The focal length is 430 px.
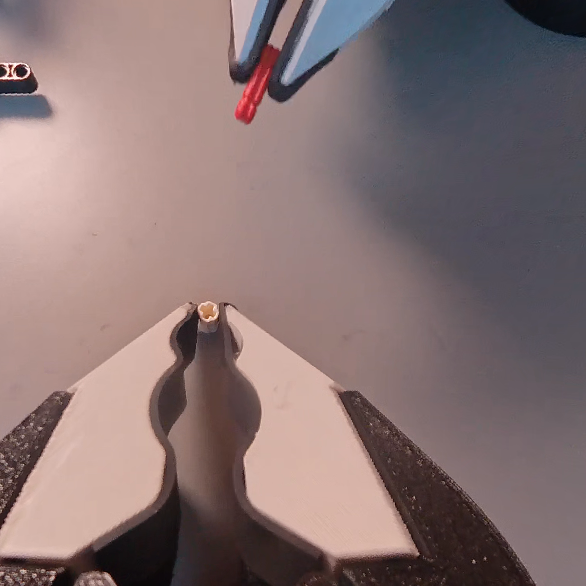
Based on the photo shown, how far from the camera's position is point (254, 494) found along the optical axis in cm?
6.9

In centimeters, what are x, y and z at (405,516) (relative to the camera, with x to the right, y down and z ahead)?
(1.8, 3.7, 6.9)

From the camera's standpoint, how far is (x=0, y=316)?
141 mm

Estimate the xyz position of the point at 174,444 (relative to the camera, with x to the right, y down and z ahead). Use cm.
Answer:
(-4.2, 5.4, 13.8)

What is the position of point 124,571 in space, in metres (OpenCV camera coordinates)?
(-0.026, 0.044, 0.058)

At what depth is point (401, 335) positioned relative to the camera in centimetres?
16.7

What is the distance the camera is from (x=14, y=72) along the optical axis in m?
0.164

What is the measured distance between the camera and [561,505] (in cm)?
15.5

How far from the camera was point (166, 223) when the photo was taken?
0.546ft

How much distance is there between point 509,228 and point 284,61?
128 millimetres

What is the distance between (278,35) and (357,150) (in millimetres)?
64

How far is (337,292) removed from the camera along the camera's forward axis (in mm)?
169

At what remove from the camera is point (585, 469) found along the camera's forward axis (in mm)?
161

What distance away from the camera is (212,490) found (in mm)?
135
